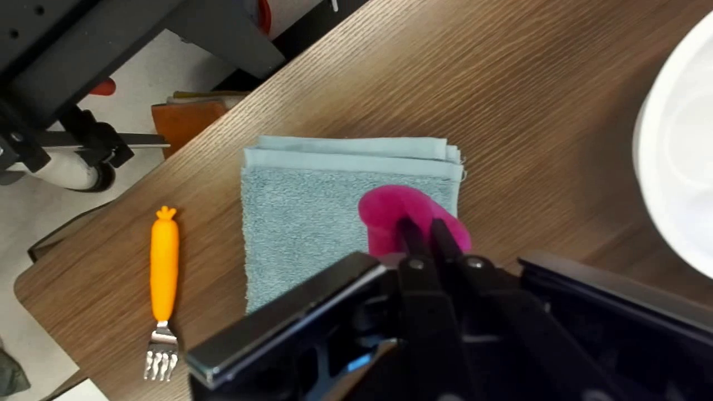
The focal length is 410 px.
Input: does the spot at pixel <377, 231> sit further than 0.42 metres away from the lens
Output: no
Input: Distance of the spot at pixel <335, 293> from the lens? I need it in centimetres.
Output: 11.0 centimetres
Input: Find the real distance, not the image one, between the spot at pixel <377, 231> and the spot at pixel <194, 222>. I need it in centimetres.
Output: 22.5 centimetres
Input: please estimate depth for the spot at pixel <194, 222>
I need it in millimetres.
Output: 352 millimetres
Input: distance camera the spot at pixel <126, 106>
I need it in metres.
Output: 1.050 metres
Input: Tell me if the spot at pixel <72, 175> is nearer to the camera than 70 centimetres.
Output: yes
